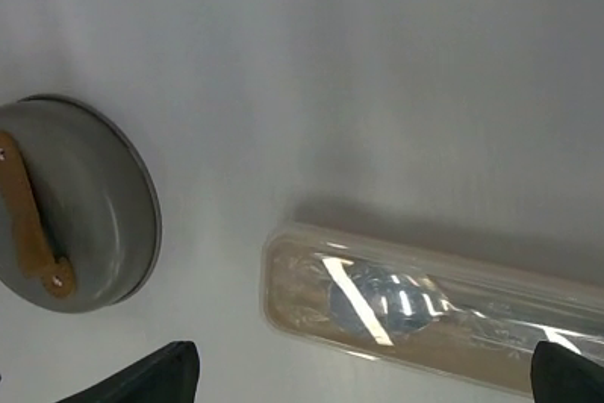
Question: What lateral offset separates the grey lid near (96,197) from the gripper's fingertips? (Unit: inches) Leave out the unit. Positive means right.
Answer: -4.8

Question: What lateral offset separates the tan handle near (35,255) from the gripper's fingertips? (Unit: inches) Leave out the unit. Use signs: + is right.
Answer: -6.1

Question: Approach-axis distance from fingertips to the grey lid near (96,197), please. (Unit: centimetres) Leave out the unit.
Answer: 11.9

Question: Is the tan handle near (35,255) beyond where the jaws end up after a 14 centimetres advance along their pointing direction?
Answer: no

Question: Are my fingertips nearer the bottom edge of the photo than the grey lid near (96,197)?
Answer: yes

